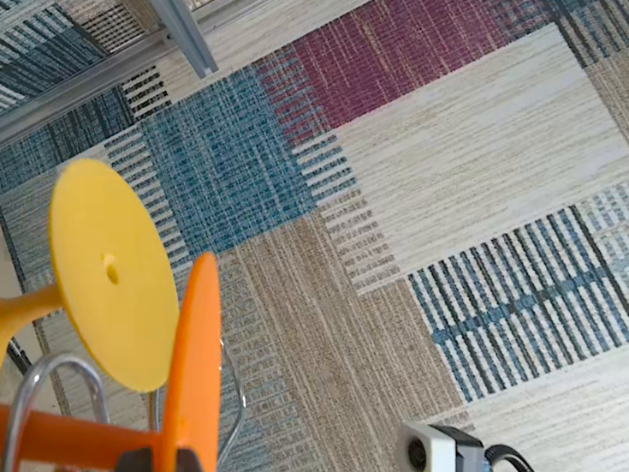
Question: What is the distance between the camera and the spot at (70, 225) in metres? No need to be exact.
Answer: About 0.17m.

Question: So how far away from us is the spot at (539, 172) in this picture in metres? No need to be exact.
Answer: I'd say 0.82m.

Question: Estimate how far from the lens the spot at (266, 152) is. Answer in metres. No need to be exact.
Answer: Around 0.82m.

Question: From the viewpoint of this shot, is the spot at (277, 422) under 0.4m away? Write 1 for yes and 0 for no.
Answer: 0

